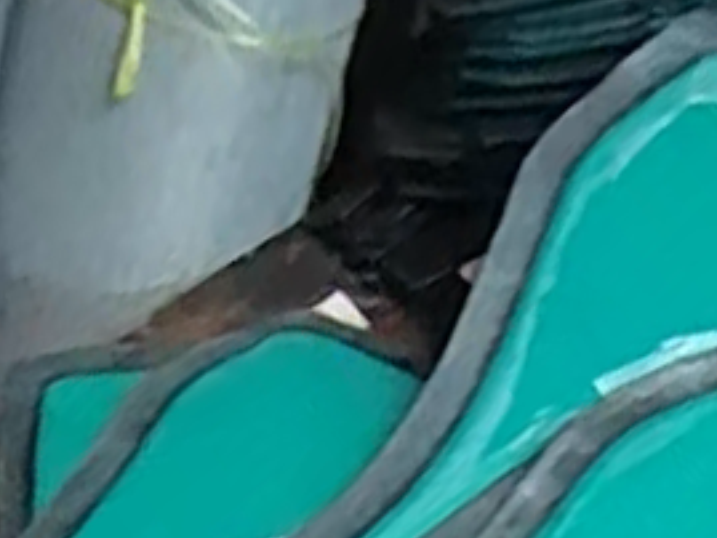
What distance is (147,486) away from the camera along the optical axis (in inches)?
17.71

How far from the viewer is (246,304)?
53.6 centimetres

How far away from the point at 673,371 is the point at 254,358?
130mm

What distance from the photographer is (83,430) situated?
471 mm

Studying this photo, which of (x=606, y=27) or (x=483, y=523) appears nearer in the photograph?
(x=483, y=523)

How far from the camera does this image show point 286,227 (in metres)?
0.569

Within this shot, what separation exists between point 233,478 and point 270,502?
0.015 meters

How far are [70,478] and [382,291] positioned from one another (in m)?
0.146

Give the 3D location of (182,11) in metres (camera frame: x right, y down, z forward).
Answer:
(-0.056, -0.081, 0.499)

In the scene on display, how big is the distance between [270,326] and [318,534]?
0.104m

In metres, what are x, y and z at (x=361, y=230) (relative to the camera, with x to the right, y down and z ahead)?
(0.001, -0.013, 0.554)

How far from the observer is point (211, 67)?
0.511 meters

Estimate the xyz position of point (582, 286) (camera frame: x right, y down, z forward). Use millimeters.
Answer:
(66, 5, 466)

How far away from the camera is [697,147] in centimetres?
48.0

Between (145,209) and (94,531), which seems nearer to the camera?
(94,531)

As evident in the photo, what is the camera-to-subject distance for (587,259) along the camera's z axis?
469 mm

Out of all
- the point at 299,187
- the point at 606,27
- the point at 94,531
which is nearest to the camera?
the point at 94,531

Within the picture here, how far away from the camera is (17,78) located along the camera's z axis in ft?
1.713

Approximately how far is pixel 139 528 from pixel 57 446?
0.153 feet

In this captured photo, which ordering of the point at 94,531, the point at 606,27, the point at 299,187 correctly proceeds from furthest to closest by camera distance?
the point at 299,187
the point at 606,27
the point at 94,531

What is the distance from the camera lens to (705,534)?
430 millimetres

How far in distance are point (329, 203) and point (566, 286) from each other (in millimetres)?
131

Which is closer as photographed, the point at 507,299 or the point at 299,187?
the point at 507,299
